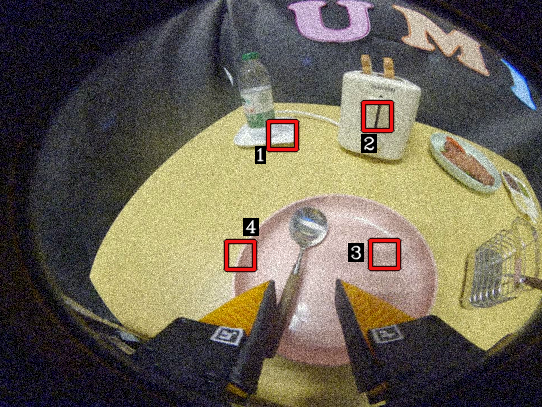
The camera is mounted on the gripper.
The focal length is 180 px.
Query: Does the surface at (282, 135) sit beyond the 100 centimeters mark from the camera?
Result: No
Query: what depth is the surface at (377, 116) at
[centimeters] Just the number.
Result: 22.4
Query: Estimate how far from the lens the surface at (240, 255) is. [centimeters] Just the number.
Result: 18.9
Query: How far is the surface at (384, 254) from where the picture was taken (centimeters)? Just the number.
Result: 17.5
